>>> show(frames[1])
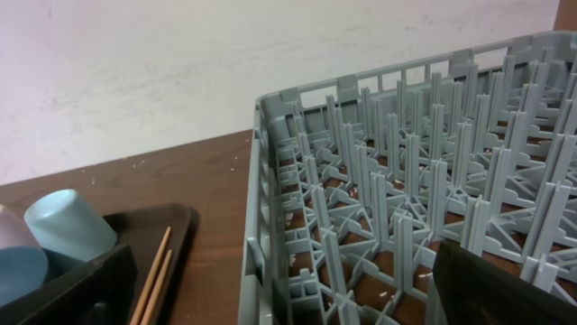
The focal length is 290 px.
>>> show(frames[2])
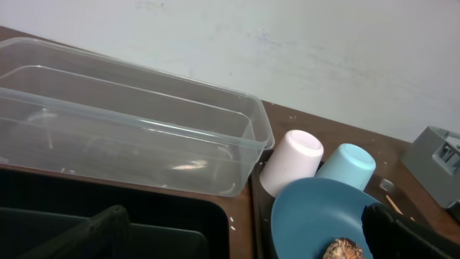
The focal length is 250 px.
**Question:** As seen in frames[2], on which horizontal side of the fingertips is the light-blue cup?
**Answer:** right

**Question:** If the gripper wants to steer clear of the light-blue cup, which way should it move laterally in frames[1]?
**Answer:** right

